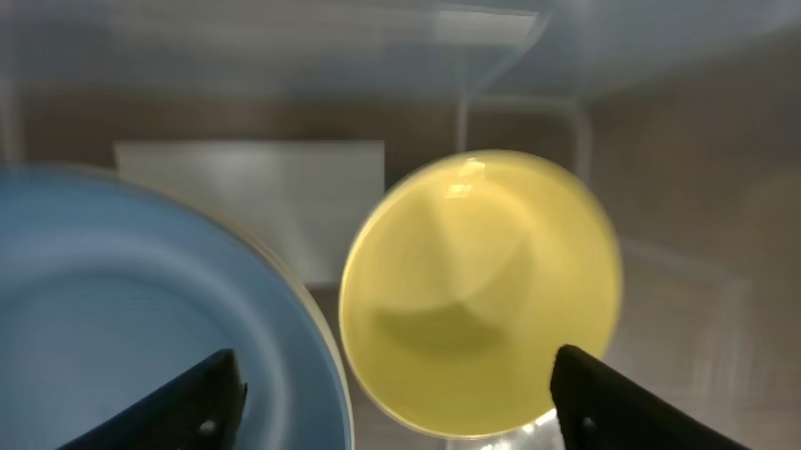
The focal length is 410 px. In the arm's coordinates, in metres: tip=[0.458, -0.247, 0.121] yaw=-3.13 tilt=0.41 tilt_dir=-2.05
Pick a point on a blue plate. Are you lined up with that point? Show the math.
Blue plate: at (138, 289)
Where the gripper would land: (360, 281)
Gap right in the image ~ -0.095 m
Gap up in the image ~ -0.003 m
Image right, in the arm's axes = (cos(yaw), sin(yaw)) = (cos(-3.13), sin(-3.13)) = (-1.000, -0.012)
Image up, in the arm's axes = (-sin(yaw), cos(yaw)) = (0.012, -1.000)
Move = gap right * image right + gap up * image up = -0.095 * (-1.000, -0.012) + (-0.003) * (0.012, -1.000) = (0.095, 0.004) m
New position = tip + move = (0.458, -0.247) + (0.095, 0.004) = (0.553, -0.243) m
Distance to move = sqrt(0.095**2 + 0.004**2) = 0.095 m
Lined up (within 0.02 m)? 0.095 >= 0.02, so no
